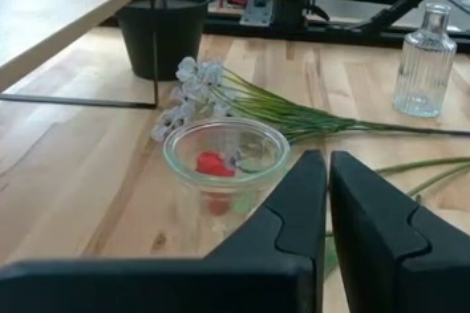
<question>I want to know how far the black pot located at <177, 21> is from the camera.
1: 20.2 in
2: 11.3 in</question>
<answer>1</answer>
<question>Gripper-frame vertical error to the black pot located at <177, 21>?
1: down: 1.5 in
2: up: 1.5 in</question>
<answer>1</answer>
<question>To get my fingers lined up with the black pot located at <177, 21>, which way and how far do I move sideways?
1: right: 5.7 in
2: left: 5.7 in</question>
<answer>2</answer>
